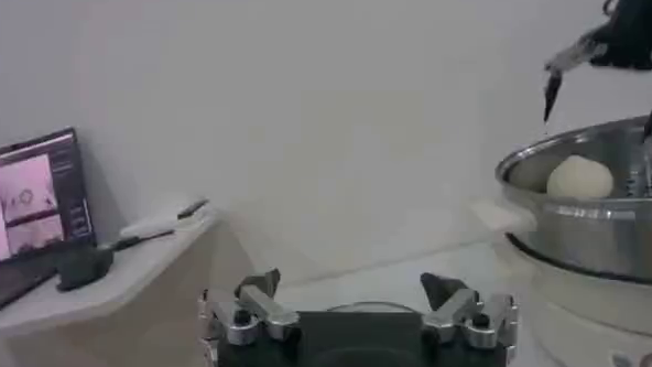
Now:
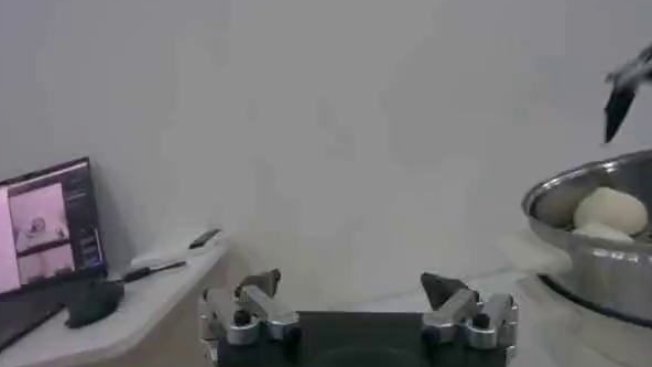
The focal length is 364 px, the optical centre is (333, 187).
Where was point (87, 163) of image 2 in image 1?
[73, 135]
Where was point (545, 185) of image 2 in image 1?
[520, 154]
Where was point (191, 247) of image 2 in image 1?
[179, 217]
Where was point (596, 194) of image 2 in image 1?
[567, 162]
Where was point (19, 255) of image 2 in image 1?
[8, 225]
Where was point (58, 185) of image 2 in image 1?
[45, 157]
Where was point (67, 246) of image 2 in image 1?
[56, 216]
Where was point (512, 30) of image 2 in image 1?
[497, 2]
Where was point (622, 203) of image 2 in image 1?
[591, 169]
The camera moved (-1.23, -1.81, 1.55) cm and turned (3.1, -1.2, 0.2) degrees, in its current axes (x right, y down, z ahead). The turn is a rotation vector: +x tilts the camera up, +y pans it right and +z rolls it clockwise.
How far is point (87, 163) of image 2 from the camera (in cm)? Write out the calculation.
Same point in image 1: (73, 135)
Lens distortion: small
Corrected for the turn = (73, 135) rotated by (-3.1, 1.2, -0.2) degrees = (86, 156)
Shift in y = 156 − 163 = -7 px, too small to triangulate
Estimated depth ≈ 76.0 cm
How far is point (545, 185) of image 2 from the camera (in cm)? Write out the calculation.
Same point in image 1: (520, 154)
Lens distortion: small
Corrected for the turn = (520, 154) rotated by (-3.1, 1.2, -0.2) degrees = (529, 173)
Shift in x = 529 − 545 = -16 px
Pixels from centre = 529 − 333 = 196 px
Depth = (focal length × move right − pixels from centre × move ahead) ÷ shift = (364 × (-1.23) − 196 × 1.55) ÷ (-16) = (-447.72 − 303.8) ÷ (-16) = -751.52 ÷ (-16) = 47.0 cm
